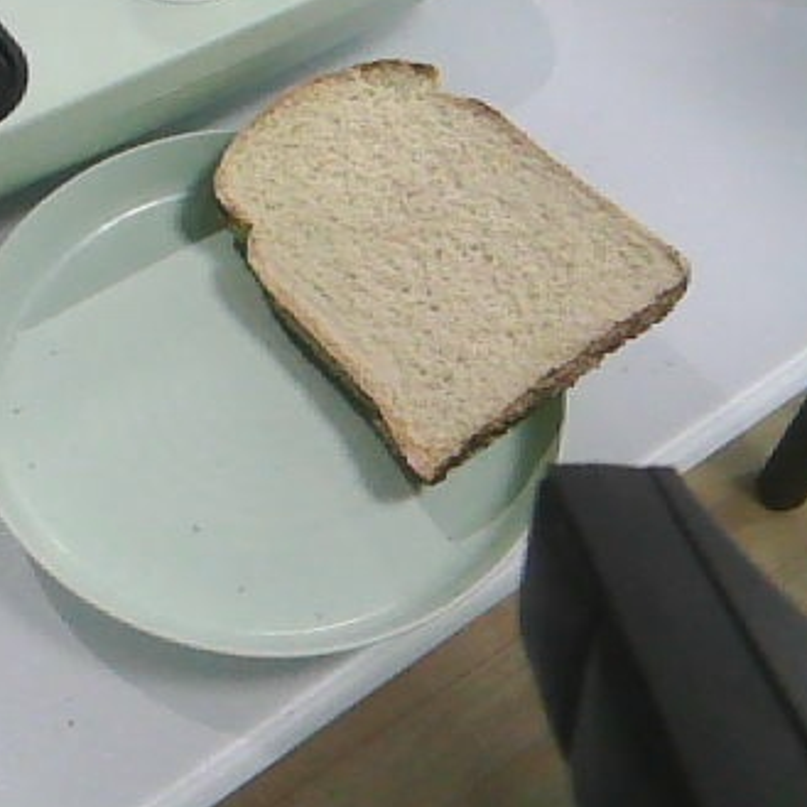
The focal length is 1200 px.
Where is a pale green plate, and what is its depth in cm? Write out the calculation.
Pixel: (136, 472)
Endpoints: (6, 245), (464, 612)
Size in pixels = √((464 − 6)² + (612 − 245)²) = 587 px
True size ≈ 17.9 cm
Depth = focal length × true size / size in pixels = 1200 × 17.9 / 587 = 36.6 cm
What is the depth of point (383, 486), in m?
0.37
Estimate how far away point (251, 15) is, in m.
0.41
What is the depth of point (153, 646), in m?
0.33
